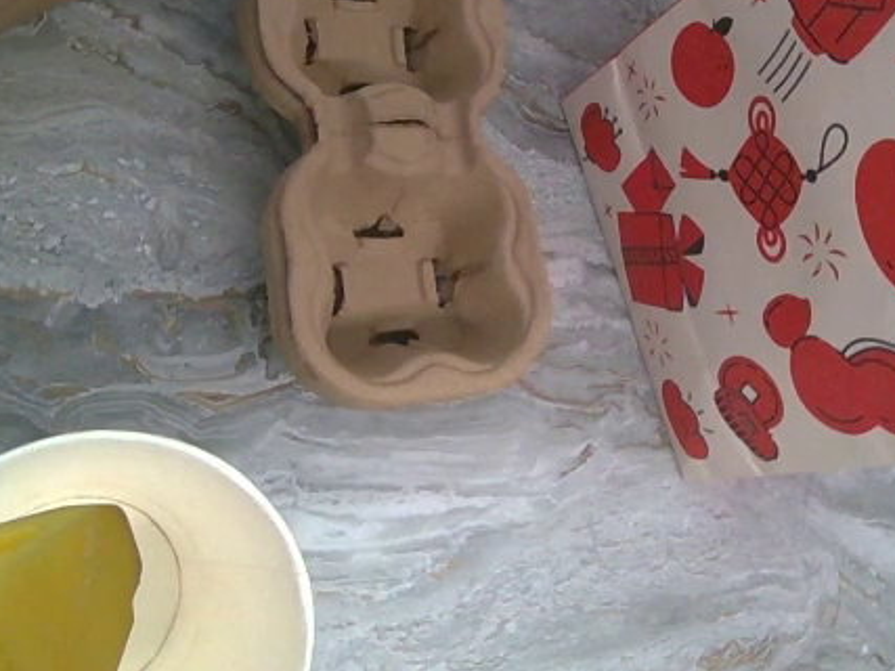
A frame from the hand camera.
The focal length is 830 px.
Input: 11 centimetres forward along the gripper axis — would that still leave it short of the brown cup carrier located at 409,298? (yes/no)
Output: Yes
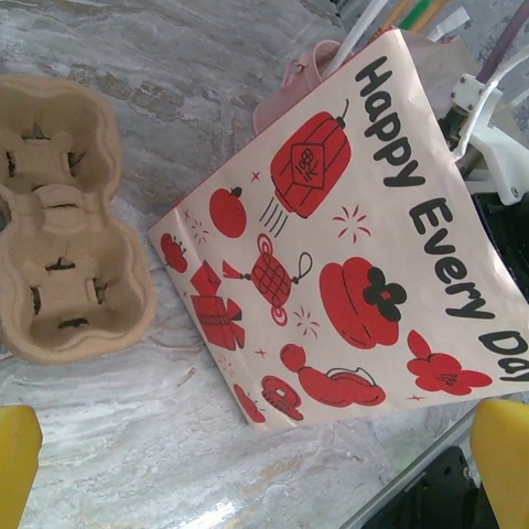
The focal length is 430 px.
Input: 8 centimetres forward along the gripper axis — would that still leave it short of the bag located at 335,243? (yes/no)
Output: Yes
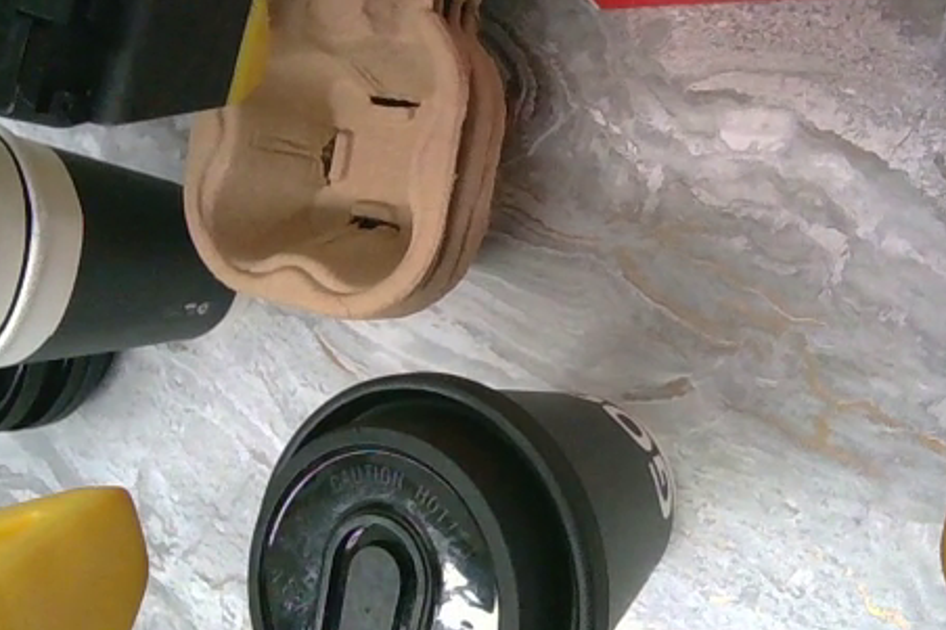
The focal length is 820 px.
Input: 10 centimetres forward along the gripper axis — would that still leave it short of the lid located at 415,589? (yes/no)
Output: No
